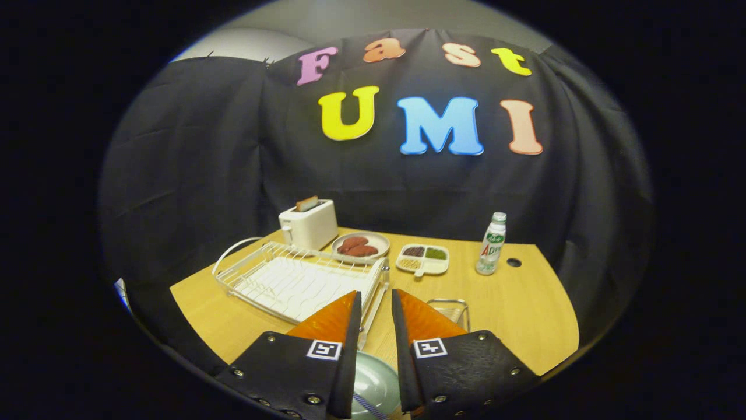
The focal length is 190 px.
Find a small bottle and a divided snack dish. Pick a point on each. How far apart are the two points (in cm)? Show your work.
Small bottle: at (491, 243), depth ≈ 43.0 cm
Divided snack dish: at (423, 258), depth ≈ 56.0 cm
Offset across the image ≈ 16.7 cm
Depth offset = 56.0 − 43.0 = 13.0 cm
Distance = √(offset across the image² + depth offset²) = √(16.7² + 13.0²) = 21.2 cm
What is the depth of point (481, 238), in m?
0.756
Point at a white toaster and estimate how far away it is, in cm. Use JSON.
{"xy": [309, 224], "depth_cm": 57.9}
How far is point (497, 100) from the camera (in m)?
0.532
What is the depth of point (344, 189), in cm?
85.1
